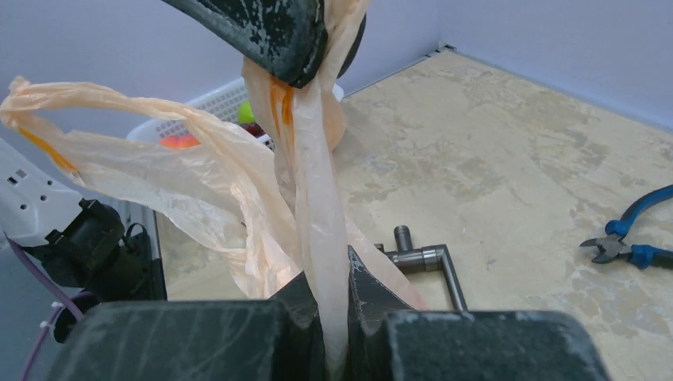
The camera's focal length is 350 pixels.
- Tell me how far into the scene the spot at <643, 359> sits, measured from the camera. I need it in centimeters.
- Approx. 29.8 cm
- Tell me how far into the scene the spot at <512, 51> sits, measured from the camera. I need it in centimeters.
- Approx. 68.1 cm
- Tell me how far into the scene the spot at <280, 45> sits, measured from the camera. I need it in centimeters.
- Approx. 6.2 cm
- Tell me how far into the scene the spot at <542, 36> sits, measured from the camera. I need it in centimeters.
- Approx. 61.0 cm
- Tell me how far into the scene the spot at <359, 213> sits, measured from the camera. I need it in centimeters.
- Approx. 49.4 cm
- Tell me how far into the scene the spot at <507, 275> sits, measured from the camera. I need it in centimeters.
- Approx. 38.1 cm
